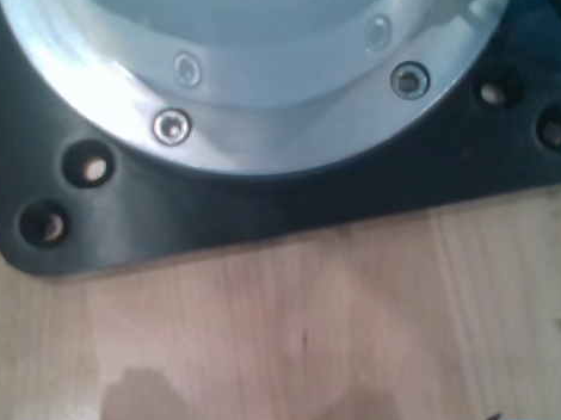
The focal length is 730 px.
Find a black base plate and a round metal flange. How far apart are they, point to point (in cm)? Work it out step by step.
Black base plate: pixel (159, 209), depth ≈ 17.0 cm
Round metal flange: pixel (278, 54), depth ≈ 10.8 cm
Gap across the image ≈ 3.5 cm
Depth gap = 17.0 - 10.8 = 6.2 cm
Straight-line distance = √(gap across the image² + depth gap²) = √(3.5² + 6.2²) = 7.1 cm
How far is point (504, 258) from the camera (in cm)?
17.1
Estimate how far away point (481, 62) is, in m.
0.158
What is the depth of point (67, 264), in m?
0.170
